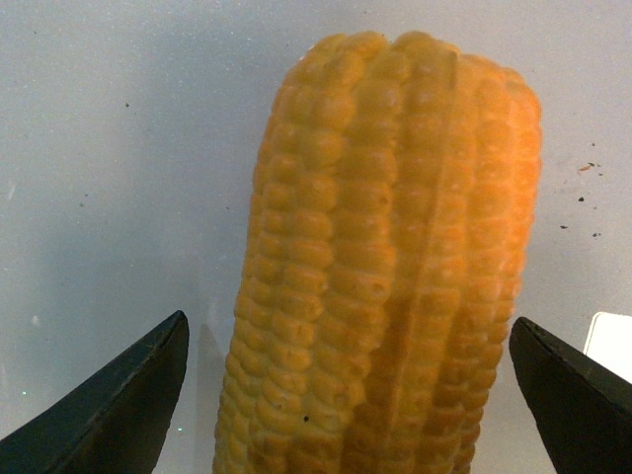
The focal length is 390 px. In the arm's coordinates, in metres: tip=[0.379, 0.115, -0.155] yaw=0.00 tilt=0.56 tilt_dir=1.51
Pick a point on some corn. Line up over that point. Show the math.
Corn: at (395, 257)
Spot straight below the gripper: (347, 329)
Error right in the image ≈ 0.002 m
Error up in the image ≈ 0.019 m
Image right, in the arm's axes = (cos(yaw), sin(yaw)) = (cos(0.00), sin(0.00)) = (1.000, 0.000)
Image up, in the arm's axes = (-sin(yaw), cos(yaw)) = (0.000, 1.000)
Move = error right · image right + error up · image up = 0.002 · (1.000, 0.000) + 0.019 · (0.000, 1.000) = (0.002, 0.019) m
New position = tip + move = (0.379, 0.115) + (0.002, 0.019) = (0.381, 0.134) m
Distance to move = √(0.002² + 0.019²) = 0.019 m
Lined up to begin with (within 0.02 m)? 0.019 < 0.02, so yes
